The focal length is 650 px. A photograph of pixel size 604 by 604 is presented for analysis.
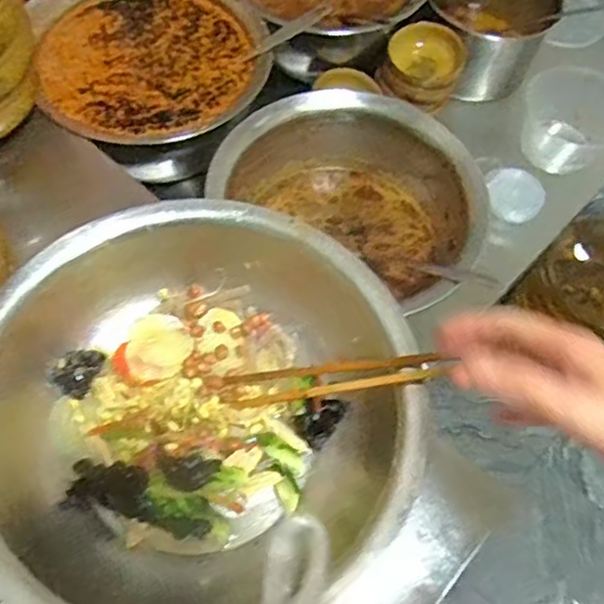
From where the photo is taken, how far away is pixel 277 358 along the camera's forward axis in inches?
23.36

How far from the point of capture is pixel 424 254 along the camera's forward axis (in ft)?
2.553

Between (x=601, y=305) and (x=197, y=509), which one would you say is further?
(x=601, y=305)

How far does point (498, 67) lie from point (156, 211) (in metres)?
0.624

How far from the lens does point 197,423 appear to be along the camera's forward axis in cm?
53.9

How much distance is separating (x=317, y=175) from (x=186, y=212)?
29.8 cm

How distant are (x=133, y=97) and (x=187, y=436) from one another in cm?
43.1

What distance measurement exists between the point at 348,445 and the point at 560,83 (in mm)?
666

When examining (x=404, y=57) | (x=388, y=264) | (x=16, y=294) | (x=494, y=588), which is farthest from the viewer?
(x=494, y=588)

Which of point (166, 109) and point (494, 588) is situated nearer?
point (166, 109)

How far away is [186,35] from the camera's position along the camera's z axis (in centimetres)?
81.9

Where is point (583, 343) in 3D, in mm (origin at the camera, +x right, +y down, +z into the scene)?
(150, 22, 351)

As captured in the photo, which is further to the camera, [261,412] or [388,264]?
[388,264]

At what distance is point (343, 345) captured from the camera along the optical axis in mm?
568

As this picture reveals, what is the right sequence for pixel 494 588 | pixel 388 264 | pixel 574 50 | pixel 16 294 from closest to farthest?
pixel 16 294 < pixel 388 264 < pixel 574 50 < pixel 494 588

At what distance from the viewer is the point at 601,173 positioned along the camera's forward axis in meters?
0.940

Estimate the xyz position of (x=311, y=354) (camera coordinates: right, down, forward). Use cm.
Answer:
(0.8, 4.7, 58.7)

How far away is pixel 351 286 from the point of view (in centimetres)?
54.0

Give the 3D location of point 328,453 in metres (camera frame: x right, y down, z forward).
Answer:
(0.023, 0.130, 0.561)

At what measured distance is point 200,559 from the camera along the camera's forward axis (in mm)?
518

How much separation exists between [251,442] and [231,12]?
0.566 metres

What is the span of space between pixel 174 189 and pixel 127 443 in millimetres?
448

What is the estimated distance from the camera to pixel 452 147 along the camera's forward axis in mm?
722
